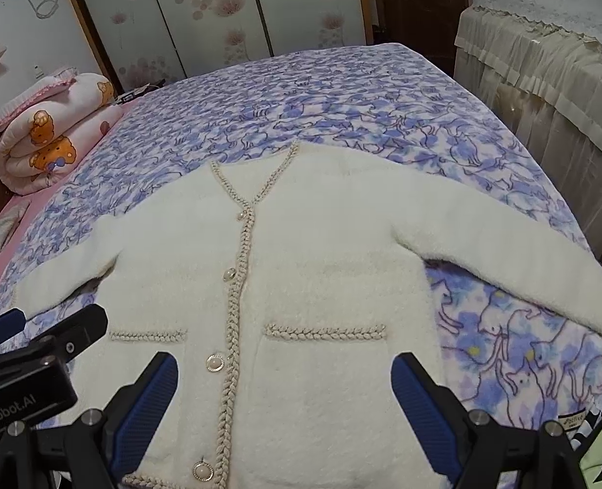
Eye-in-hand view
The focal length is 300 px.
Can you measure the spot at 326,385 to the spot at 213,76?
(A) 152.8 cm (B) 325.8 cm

A

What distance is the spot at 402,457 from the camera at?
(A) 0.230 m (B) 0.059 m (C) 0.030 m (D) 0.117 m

A

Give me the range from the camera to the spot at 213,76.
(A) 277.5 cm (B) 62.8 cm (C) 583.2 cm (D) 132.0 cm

D

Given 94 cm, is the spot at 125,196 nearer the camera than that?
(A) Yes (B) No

A

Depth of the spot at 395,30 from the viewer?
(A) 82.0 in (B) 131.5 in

A

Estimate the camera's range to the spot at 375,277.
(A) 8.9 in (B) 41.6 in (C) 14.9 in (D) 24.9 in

C

